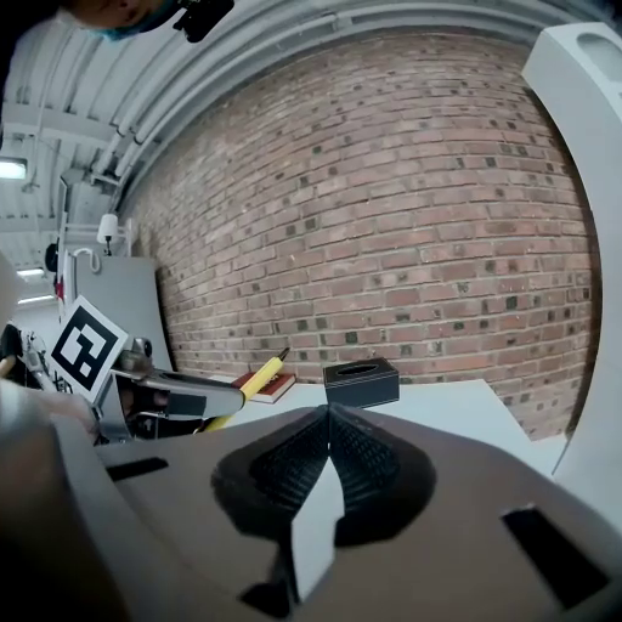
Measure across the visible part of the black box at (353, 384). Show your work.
Physical size ≈ 19.2 cm
Endpoints: (325, 390), (397, 377)
Size in the image = √((397 − 325)² + (390 − 377)²) = 73 px
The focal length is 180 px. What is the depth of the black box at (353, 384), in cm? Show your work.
Depth = focal length × physical size ÷ size in the image = 180 × 19.2 ÷ 73 = 47.3 cm
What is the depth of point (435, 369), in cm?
53.2
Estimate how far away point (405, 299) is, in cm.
53.9
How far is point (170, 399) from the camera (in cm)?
11.8
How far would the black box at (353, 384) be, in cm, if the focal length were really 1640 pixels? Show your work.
Depth = focal length × physical size ÷ size in the image = 1640 × 19.2 ÷ 73 = 431.3 cm
